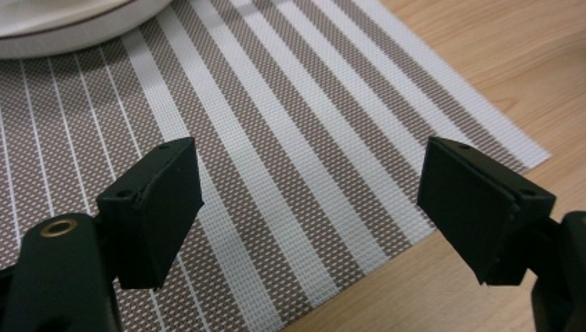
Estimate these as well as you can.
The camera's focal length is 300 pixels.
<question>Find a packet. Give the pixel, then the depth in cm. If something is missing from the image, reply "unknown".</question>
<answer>unknown</answer>
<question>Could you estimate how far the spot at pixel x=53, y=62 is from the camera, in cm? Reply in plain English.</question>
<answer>15.7 cm, roughly.</answer>
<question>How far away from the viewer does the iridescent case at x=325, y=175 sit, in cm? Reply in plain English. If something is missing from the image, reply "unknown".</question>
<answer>unknown</answer>
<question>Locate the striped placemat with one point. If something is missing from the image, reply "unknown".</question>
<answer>x=332, y=158</answer>
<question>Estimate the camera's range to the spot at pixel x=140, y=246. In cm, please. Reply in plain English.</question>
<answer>The spot at pixel x=140, y=246 sits about 7.0 cm away.</answer>
